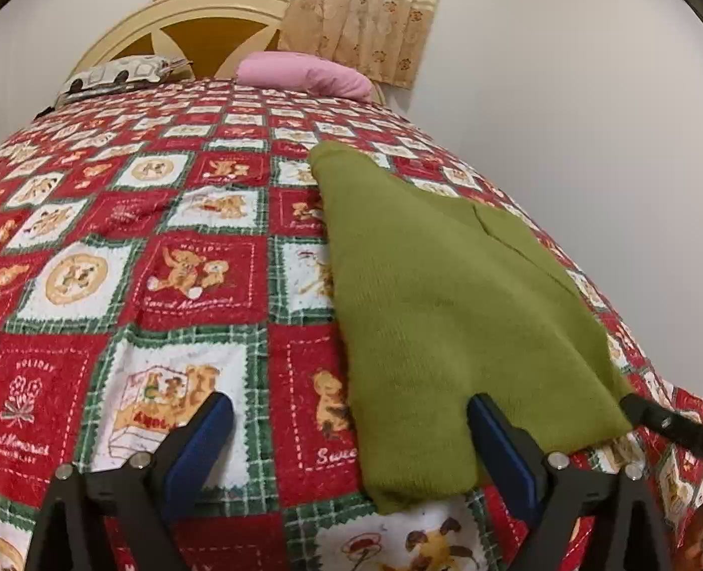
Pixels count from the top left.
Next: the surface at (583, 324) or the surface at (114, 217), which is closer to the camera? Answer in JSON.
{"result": "surface at (583, 324)"}
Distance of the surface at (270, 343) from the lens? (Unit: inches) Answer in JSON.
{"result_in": 5.8}
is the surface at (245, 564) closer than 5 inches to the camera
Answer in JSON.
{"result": true}
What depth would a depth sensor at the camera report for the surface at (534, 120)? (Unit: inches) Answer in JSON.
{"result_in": 49.8}
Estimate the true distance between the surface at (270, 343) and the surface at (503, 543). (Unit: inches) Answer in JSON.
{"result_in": 6.0}
